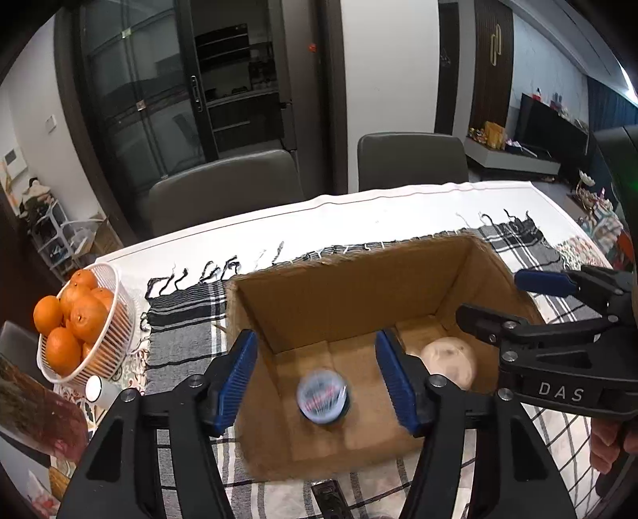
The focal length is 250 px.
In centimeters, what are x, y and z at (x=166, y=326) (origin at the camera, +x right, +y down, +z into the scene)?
(-23.7, 8.7, 32.9)

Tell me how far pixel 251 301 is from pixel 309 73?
4.713ft

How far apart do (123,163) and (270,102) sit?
209.9 centimetres

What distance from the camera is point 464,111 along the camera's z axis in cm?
189.9

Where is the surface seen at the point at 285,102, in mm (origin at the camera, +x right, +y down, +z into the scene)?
(-184, -999, 1189)

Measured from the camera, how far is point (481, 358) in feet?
0.70

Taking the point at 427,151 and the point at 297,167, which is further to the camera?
the point at 297,167

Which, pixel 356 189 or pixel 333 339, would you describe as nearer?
pixel 333 339

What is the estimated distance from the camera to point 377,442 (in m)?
0.21

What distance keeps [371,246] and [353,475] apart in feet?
1.14

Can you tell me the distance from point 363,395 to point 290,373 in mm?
89

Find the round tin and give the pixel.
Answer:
[324,395]

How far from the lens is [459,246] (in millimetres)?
213

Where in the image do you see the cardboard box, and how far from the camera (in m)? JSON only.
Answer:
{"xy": [359, 288], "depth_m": 0.225}

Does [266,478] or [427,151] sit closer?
[266,478]

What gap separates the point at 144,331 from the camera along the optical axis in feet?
1.06

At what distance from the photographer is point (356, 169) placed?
1370mm

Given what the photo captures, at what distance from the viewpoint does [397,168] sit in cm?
57.4

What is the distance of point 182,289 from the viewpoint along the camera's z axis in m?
0.38
